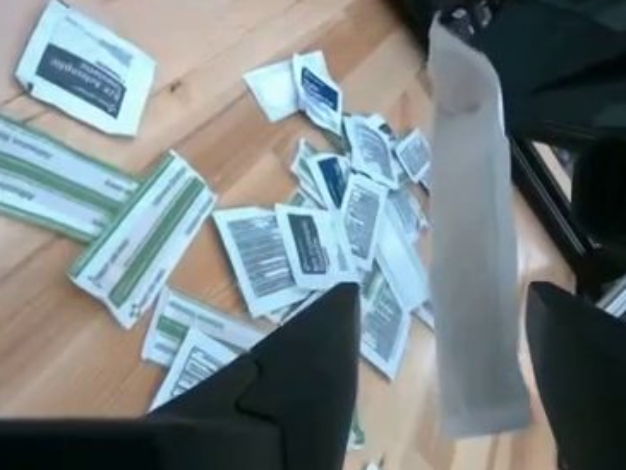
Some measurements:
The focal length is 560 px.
### Would it be a mistake to describe the green-and-white packet located at x=124, y=266 as being to the right of the thin white packet located at x=474, y=246 in this photo?
Yes

### From the camera's view, which of the two is not the rightmost: the thin white packet located at x=474, y=246 or the green-and-white packet located at x=124, y=266?
The green-and-white packet

